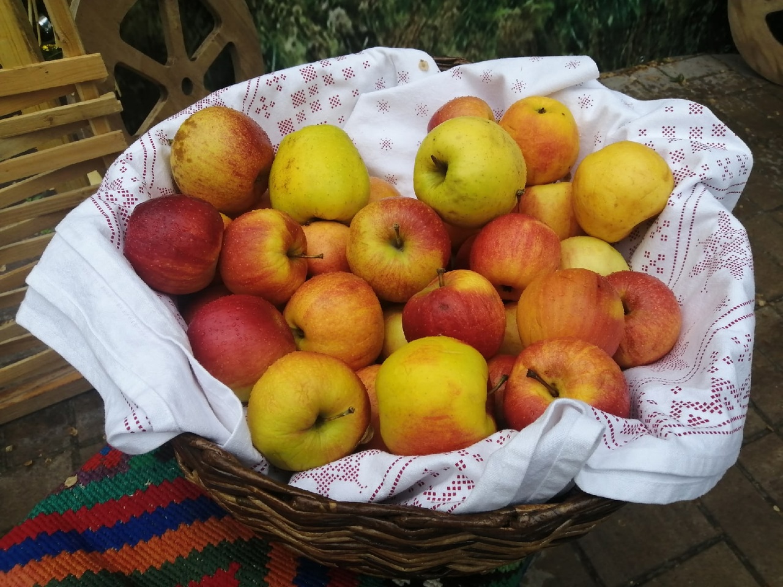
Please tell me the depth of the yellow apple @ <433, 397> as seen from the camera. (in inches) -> 20.2
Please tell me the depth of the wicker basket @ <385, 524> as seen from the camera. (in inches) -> 18.2
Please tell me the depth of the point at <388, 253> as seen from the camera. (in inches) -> 24.3
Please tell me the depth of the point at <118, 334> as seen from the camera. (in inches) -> 20.9
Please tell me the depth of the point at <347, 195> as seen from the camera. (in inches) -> 25.9
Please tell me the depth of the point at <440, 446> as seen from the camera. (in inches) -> 20.6
